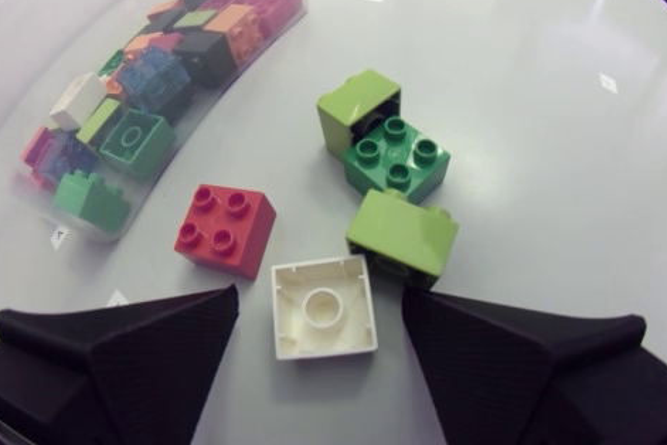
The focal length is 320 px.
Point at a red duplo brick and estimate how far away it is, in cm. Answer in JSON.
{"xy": [224, 233], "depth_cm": 11.7}
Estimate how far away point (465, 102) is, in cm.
15.3
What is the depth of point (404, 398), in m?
0.099
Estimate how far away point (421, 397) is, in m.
0.098
